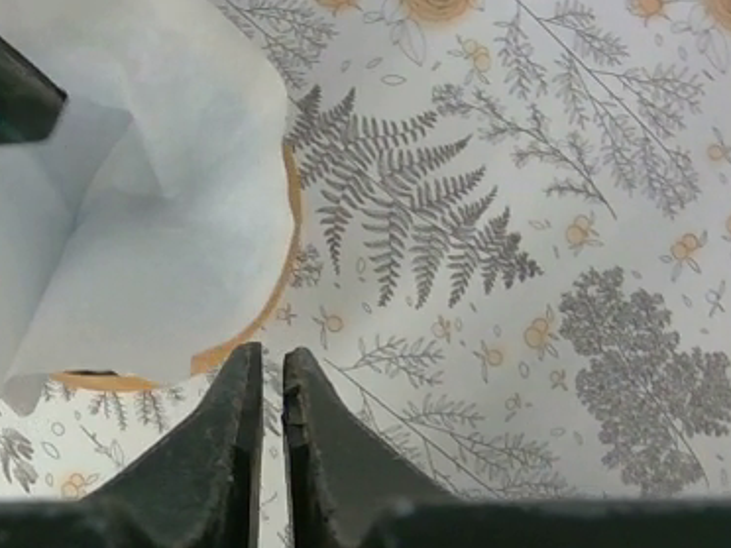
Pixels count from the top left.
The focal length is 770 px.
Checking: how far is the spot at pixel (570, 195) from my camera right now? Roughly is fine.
The depth of the spot at pixel (570, 195) is 43 cm.

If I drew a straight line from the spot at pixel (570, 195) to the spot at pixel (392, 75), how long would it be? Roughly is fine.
Straight-line distance, the spot at pixel (570, 195) to the spot at pixel (392, 75): 12 cm.

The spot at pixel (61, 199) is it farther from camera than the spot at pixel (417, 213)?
Nope

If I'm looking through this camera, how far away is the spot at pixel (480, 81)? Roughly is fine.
Looking through the camera, the spot at pixel (480, 81) is about 42 cm away.

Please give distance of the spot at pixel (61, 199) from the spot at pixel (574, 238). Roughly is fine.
Measured in 3D, the distance from the spot at pixel (61, 199) to the spot at pixel (574, 238) is 29 cm.

